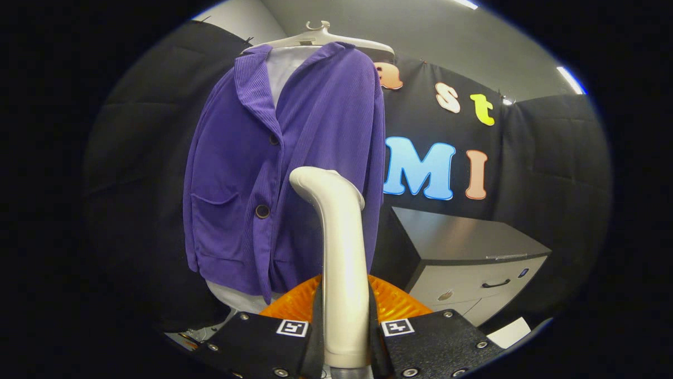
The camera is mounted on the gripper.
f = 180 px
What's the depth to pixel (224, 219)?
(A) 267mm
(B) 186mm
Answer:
A
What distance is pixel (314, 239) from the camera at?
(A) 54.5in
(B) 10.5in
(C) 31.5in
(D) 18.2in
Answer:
B
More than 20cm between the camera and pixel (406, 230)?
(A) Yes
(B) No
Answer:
A
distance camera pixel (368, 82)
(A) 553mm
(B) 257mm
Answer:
B
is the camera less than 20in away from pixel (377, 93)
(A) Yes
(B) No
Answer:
A
